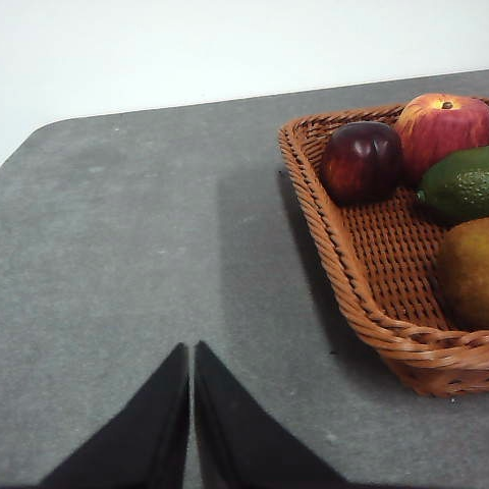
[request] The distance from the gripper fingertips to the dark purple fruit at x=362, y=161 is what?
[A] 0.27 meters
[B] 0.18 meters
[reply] [A] 0.27 meters
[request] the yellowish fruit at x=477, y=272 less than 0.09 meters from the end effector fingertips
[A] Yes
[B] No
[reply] [B] No
